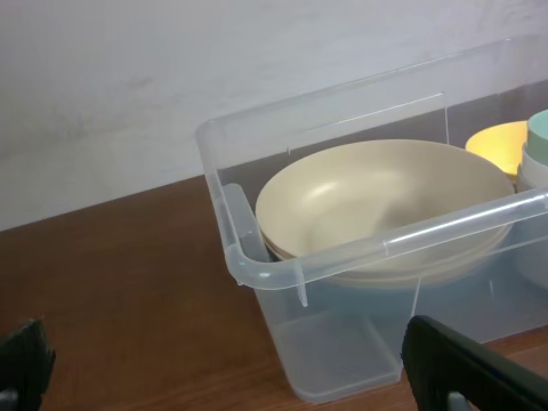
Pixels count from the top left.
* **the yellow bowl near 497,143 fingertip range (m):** 0.400
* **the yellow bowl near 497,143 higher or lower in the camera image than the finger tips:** higher
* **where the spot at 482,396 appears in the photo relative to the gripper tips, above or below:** below
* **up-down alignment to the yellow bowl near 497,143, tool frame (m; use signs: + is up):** -0.034
